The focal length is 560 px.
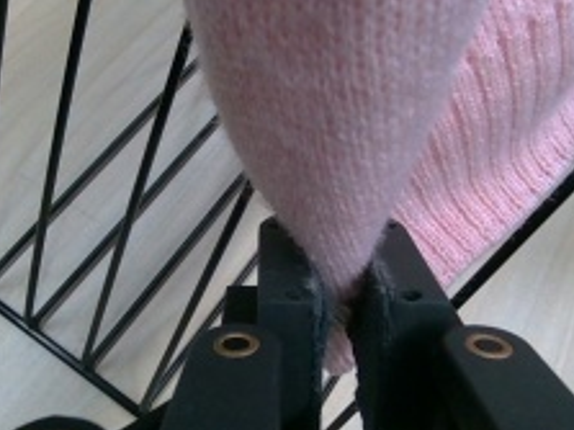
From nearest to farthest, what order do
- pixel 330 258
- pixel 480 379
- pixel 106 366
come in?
pixel 480 379
pixel 330 258
pixel 106 366

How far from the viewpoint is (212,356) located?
0.225ft

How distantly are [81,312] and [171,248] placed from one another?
0.170ft

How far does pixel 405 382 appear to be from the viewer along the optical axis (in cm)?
7.5

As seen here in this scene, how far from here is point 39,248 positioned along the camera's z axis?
213 millimetres

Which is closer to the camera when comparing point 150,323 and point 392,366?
point 392,366

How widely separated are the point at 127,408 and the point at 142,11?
0.738 feet

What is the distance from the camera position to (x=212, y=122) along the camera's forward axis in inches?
12.10

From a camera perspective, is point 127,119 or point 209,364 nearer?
point 209,364

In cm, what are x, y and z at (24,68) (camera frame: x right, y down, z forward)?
(-14.5, -8.1, 30.5)

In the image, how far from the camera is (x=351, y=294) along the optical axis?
0.298ft

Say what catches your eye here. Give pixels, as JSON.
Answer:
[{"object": "pink knit", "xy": [338, 106]}]

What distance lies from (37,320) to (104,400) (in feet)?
0.155

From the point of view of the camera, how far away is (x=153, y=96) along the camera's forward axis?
31.0 cm

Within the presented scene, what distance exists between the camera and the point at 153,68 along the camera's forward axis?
1.041 ft

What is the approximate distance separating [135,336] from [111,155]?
0.095m

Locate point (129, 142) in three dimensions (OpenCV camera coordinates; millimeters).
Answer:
(-84, -38, 297)

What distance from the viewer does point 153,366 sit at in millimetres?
254
